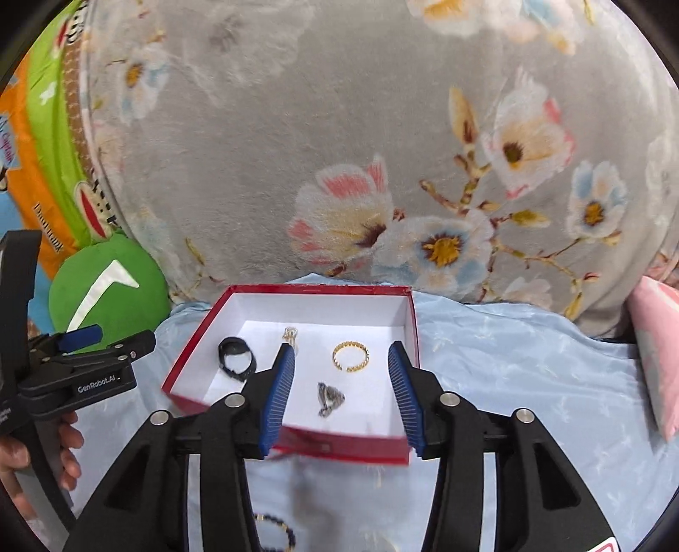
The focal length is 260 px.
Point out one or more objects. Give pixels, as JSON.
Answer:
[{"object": "beaded bracelet", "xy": [276, 528]}]

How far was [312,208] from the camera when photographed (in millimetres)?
397

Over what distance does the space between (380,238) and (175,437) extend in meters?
0.40

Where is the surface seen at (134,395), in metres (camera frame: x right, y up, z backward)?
(-0.383, -0.204, -0.345)

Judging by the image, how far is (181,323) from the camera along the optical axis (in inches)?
19.10

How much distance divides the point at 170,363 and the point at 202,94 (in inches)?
18.69

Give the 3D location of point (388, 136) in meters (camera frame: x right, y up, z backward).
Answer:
(0.063, 0.198, -0.307)

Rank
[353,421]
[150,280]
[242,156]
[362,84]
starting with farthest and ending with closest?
[150,280], [242,156], [353,421], [362,84]

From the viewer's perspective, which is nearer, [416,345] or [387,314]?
[416,345]

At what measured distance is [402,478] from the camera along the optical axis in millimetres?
246

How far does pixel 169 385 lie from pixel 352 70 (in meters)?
0.48

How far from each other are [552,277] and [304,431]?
0.49m

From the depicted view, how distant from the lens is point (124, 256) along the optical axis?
484mm

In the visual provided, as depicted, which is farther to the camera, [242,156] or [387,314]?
[387,314]

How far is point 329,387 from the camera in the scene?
0.36 meters

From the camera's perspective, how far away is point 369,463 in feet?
0.88

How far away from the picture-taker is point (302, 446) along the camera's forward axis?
0.27 m

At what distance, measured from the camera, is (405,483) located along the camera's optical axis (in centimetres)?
24.0
